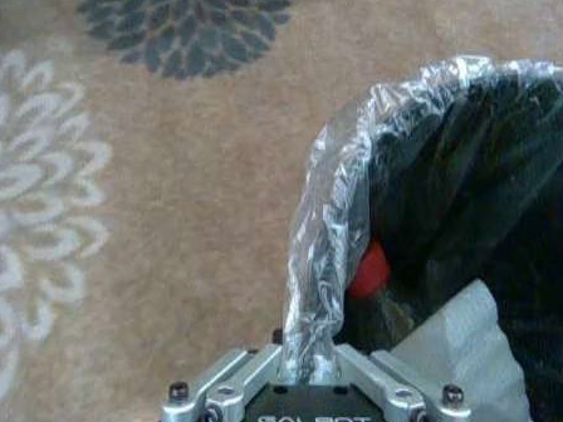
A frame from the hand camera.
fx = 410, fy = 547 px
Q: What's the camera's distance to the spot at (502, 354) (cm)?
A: Approx. 26.0cm.
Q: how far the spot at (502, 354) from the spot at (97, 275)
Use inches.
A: Approx. 16.6in.
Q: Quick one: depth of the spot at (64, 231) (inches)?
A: Approx. 19.5in.
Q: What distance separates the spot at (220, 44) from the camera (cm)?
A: Approx. 64.9cm.
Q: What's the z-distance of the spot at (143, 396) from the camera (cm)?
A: Approx. 43.5cm.
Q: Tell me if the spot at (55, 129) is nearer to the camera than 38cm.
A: No.
